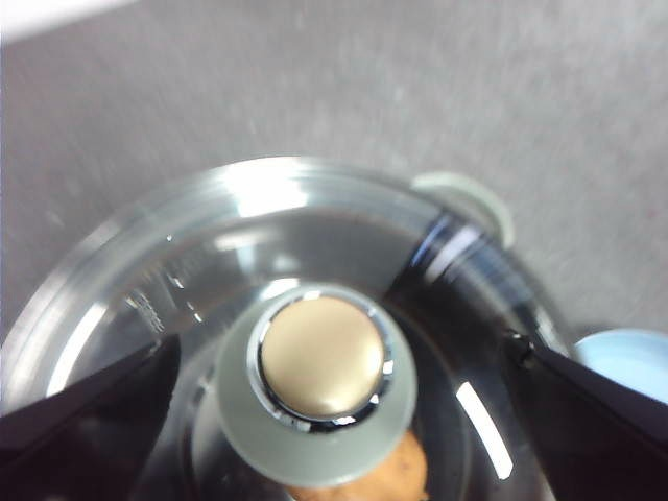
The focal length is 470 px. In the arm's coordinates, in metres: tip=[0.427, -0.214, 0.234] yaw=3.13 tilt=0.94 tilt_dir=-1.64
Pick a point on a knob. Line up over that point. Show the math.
Knob: pixel (318, 386)
Going straight down, the gripper lands at: (337, 370)
Gap right in the picture: about -0.005 m
Gap up in the picture: about -0.005 m
Picture right, in the arm's axes = (cos(yaw), sin(yaw)) = (cos(3.13), sin(3.13)) = (-1.000, 0.012)
Picture up, in the arm's axes = (-sin(yaw), cos(yaw)) = (-0.012, -1.000)
Move = gap right * picture right + gap up * picture up = -0.005 * (-1.000, 0.012) + (-0.005) * (-0.012, -1.000) = (0.005, 0.005) m
Goal = tip + move = (0.427, -0.214) + (0.005, 0.005) = (0.432, -0.209) m
Length of the move = sqrt(0.005^2 + 0.005^2) = 0.007 m
Lined up already (within 0.02 m)? 0.007 < 0.02, so yes
